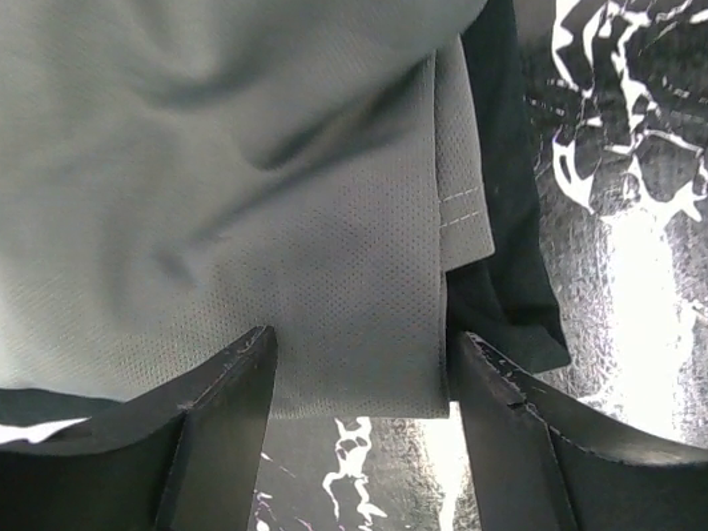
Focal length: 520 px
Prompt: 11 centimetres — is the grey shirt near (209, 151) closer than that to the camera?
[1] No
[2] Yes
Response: [1] No

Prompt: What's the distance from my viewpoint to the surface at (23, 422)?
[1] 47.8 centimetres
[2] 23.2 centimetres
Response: [2] 23.2 centimetres

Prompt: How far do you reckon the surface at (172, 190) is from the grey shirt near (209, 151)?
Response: 1.8 centimetres

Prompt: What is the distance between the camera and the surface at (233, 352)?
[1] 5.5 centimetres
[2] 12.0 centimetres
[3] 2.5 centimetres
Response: [2] 12.0 centimetres

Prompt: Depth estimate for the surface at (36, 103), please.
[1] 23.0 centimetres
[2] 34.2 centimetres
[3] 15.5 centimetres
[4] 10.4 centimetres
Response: [3] 15.5 centimetres

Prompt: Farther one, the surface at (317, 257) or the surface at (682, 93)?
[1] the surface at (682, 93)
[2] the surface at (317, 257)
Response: [1] the surface at (682, 93)

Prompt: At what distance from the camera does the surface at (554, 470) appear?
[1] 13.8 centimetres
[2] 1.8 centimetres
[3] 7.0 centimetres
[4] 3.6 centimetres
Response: [3] 7.0 centimetres

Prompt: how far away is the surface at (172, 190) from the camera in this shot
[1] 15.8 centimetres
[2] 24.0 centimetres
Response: [1] 15.8 centimetres

